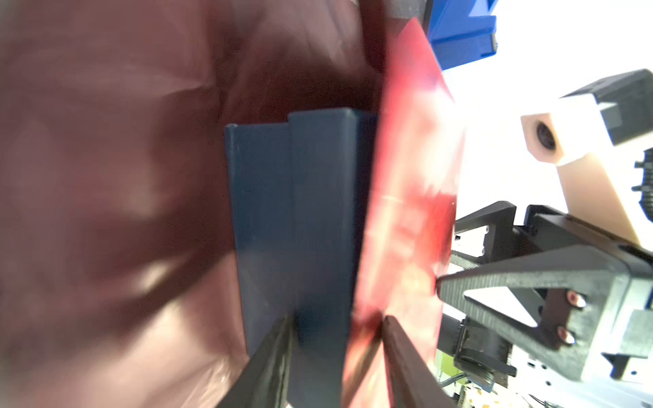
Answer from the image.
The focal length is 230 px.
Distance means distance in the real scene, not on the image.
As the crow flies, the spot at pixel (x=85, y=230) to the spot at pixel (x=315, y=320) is 85 millimeters.
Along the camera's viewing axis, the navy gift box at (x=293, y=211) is 90 millimeters out.
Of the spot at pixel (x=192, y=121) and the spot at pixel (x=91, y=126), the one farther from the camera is the spot at pixel (x=192, y=121).
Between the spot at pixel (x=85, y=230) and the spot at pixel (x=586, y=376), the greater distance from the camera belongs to the spot at pixel (x=586, y=376).
